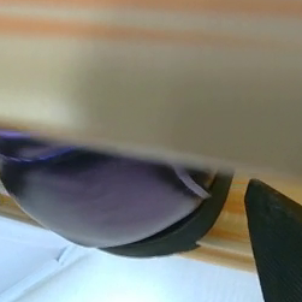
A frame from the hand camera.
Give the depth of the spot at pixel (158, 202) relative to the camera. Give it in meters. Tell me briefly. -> Looking through the camera, the spot at pixel (158, 202) is about 0.141m away.
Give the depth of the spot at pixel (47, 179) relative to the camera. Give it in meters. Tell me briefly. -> Looking through the camera, the spot at pixel (47, 179) is about 0.128m away.
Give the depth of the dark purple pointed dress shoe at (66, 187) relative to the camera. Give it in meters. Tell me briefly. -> Looking through the camera, the dark purple pointed dress shoe at (66, 187) is about 0.129m away.
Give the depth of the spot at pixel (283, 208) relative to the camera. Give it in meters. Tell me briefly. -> Looking through the camera, the spot at pixel (283, 208) is about 0.121m away.
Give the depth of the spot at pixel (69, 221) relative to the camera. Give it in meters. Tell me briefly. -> Looking through the camera, the spot at pixel (69, 221) is about 0.142m away.
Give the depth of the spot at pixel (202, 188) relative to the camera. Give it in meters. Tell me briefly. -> Looking through the camera, the spot at pixel (202, 188) is about 0.151m away.
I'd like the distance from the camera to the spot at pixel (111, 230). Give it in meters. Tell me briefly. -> The camera is separated from the spot at pixel (111, 230) by 0.146m.
